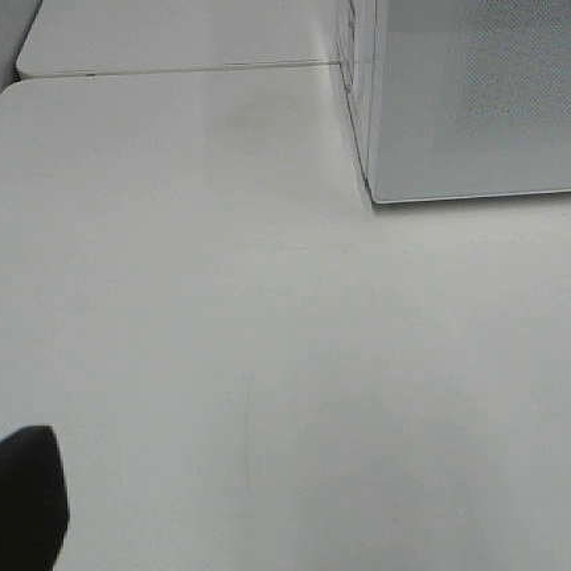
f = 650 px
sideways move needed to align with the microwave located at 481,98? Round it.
Right: 5 in

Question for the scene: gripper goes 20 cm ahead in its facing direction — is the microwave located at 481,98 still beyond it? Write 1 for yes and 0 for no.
1

